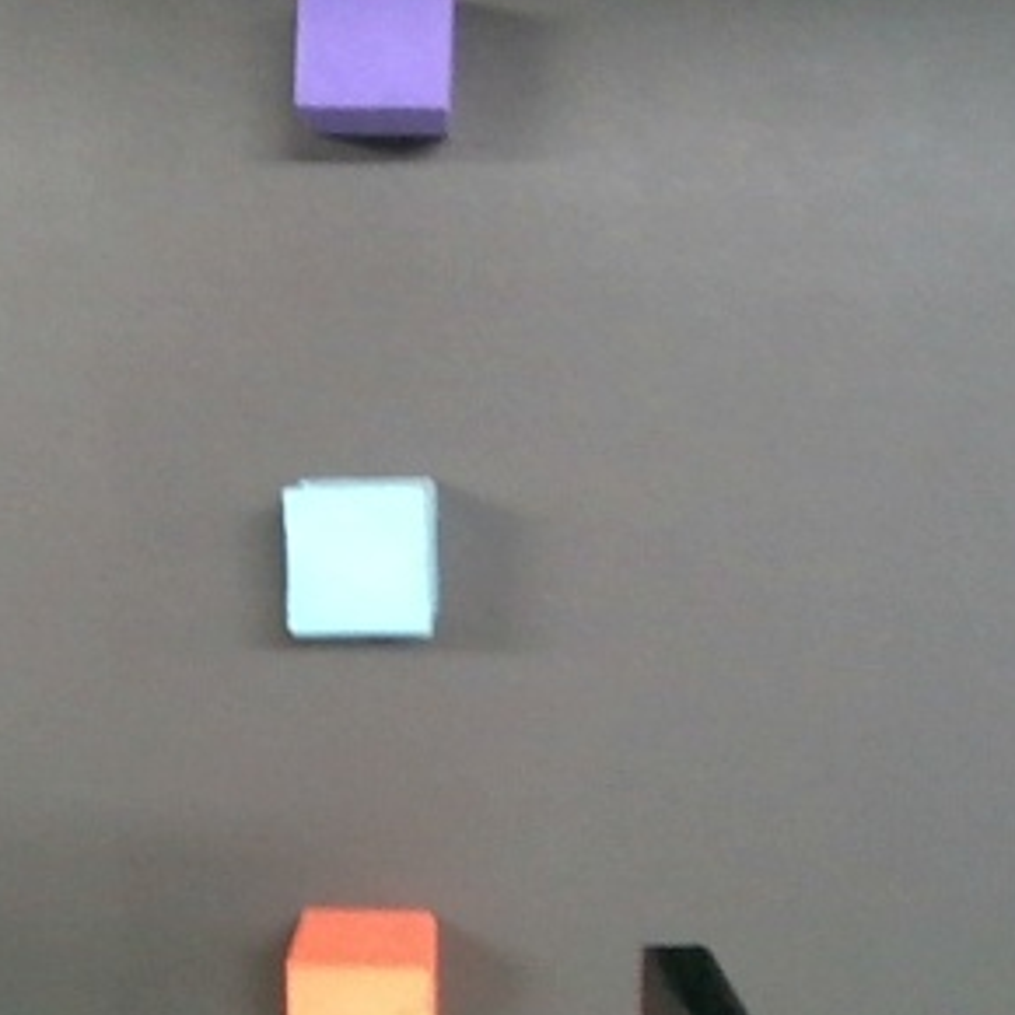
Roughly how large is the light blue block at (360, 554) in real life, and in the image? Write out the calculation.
Real size ≈ 6.5 cm
Endpoints: (360, 481), (360, 635)
Apparent size = 635 - 481 = 154 px
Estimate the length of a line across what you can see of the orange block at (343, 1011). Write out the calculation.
Real size ≈ 6.2 cm
Endpoints: (288, 1011), (435, 1011)
Apparent size = 435 - 288 = 147 px
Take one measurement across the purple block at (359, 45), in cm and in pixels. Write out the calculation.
Real size ≈ 6.2 cm
Endpoints: (299, 45), (453, 45)
Apparent size = 453 - 299 = 154 px
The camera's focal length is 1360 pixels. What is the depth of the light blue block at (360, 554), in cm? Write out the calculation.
Depth = focal length × real size / apparent size = 1360 × 6.5 / 154 = 57.4 cm
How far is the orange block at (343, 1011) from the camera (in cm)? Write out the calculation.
Depth = focal length × real size / apparent size = 1360 × 6.2 / 147 = 57.4 cm
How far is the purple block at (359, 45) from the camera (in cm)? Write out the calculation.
Depth = focal length × real size / apparent size = 1360 × 6.2 / 154 = 54.8 cm
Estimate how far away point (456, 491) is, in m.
0.61
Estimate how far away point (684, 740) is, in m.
0.60
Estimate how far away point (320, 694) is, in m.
0.62
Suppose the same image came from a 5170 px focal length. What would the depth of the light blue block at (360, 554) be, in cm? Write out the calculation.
Depth = focal length × real size / apparent size = 5170 × 6.5 / 154 = 218.2 cm
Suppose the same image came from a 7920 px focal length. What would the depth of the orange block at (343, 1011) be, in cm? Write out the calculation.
Depth = focal length × real size / apparent size = 7920 × 6.2 / 147 = 334.0 cm
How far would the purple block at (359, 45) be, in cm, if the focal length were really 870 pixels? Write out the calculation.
Depth = focal length × real size / apparent size = 870 × 6.2 / 154 = 35.0 cm
